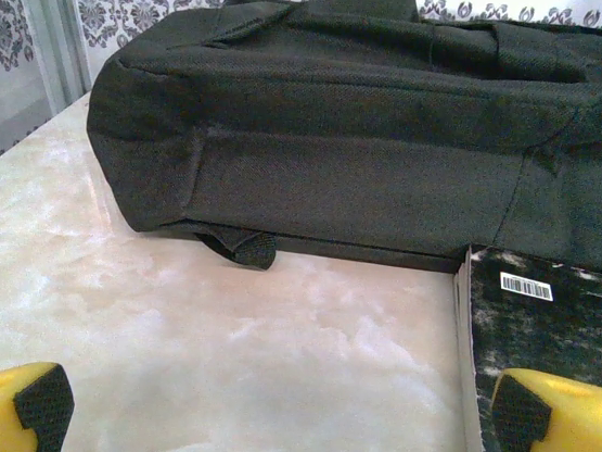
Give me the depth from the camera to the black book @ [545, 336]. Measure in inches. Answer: about 7.9 inches
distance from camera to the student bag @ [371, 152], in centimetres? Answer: about 21.1 centimetres
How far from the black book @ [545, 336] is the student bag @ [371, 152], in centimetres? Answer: about 11.7 centimetres
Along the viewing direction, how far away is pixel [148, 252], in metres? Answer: about 0.255 metres
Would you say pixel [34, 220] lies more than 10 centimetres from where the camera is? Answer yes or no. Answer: yes
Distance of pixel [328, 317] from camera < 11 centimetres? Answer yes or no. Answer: no
